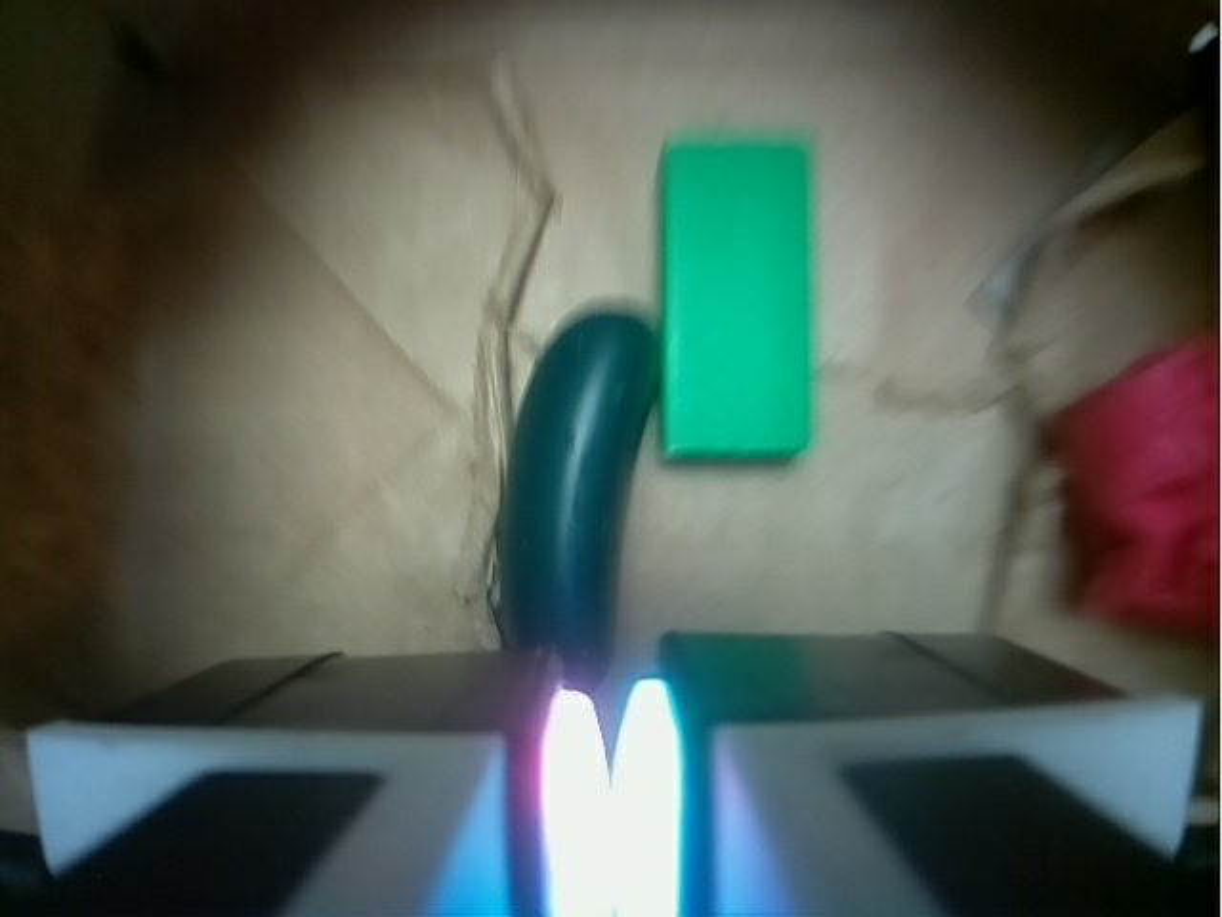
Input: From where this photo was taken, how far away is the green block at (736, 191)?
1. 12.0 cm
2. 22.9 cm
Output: 1.
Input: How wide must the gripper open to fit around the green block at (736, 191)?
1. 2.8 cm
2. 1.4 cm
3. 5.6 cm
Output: 1.
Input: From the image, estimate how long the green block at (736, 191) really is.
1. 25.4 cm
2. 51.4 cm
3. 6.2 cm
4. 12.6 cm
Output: 3.
